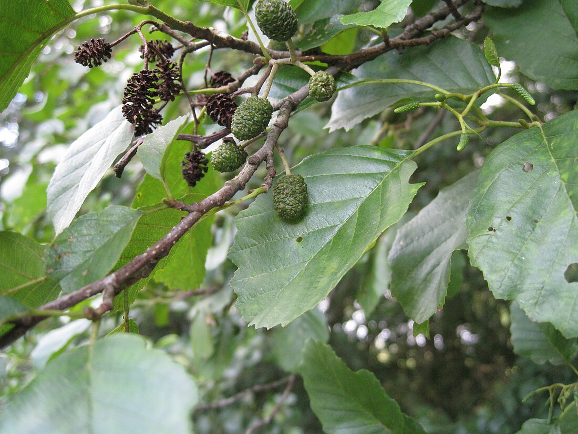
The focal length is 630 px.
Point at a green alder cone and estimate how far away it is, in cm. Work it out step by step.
Pixel: (290, 197)
Edges: (290, 174), (290, 222)
Apparent span = 222 - 174 = 48 px
Physical span ≈ 1.7 cm
Distance = focal length · physical span / apparent span = 630 · 1.7 / 48 = 22.3 cm
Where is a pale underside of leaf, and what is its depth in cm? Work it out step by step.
Pixel: (412, 65)
Edges: (332, 106), (483, 53)
Apparent span = √((483 - 332)² + (106 - 53)²) = 160 px
Physical span ≈ 7.2 cm
Distance = focal length · physical span / apparent span = 630 · 7.2 / 160 = 28.4 cm
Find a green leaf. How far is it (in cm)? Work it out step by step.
Pixel: (321, 232)
Edges: (238, 307), (406, 151)
Apparent span = √((406 - 238)² + (307 - 151)²) = 229 px
Physical span ≈ 8.4 cm
Distance = focal length · physical span / apparent span = 630 · 8.4 / 229 = 23.1 cm
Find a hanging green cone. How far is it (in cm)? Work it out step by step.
Pixel: (251, 118)
Edges: (235, 137), (267, 99)
Apparent span = √((267 - 235)² + (137 - 99)²) = 50 px
Physical span ≈ 1.8 cm
Distance = focal length · physical span / apparent span = 630 · 1.8 / 50 = 22.7 cm
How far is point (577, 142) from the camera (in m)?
0.220
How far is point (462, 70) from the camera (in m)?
0.282
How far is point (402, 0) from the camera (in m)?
0.234
